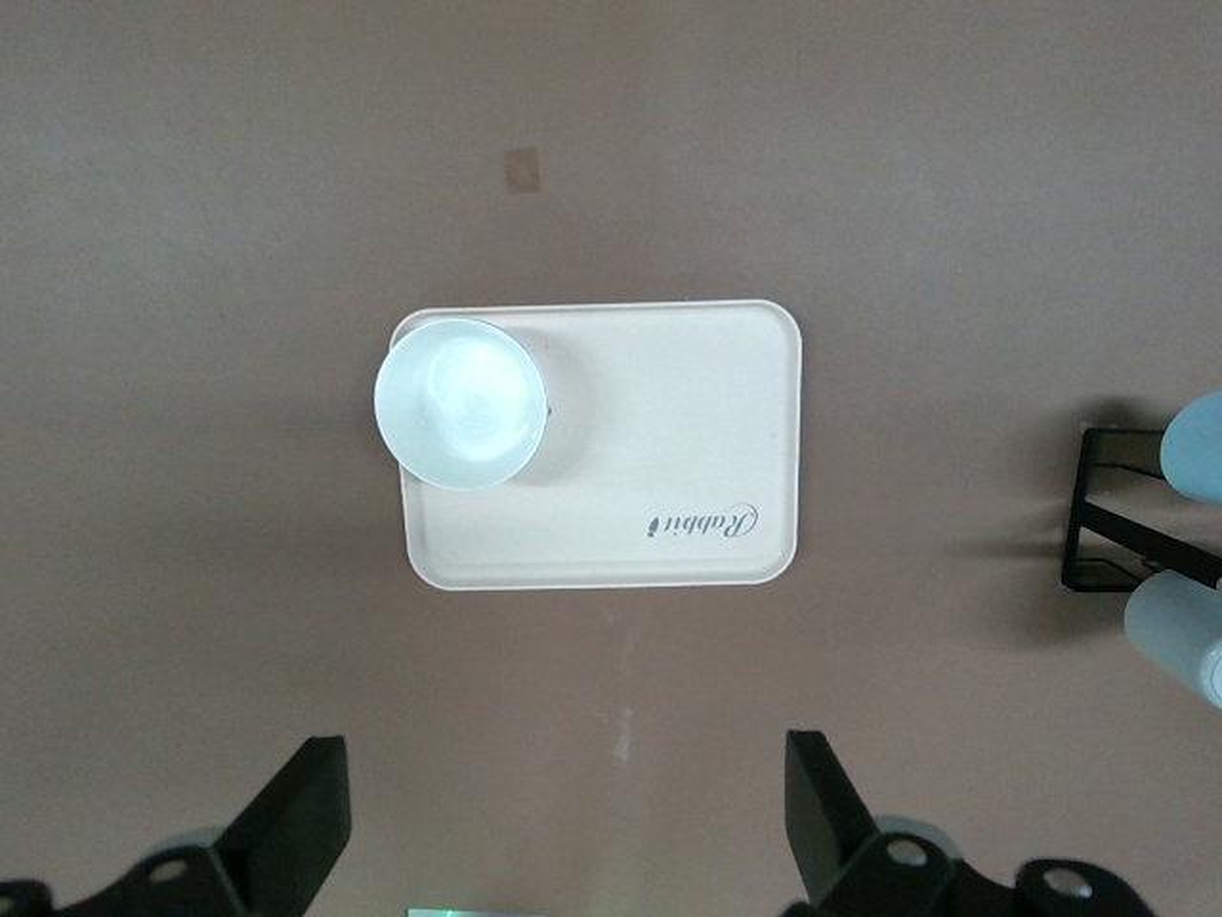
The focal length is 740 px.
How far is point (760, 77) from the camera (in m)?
0.512
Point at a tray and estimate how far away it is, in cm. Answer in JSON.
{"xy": [659, 482], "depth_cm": 57.7}
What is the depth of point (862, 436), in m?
0.569
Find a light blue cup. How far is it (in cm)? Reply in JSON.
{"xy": [1194, 434], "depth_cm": 45.9}
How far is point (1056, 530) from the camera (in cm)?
58.3
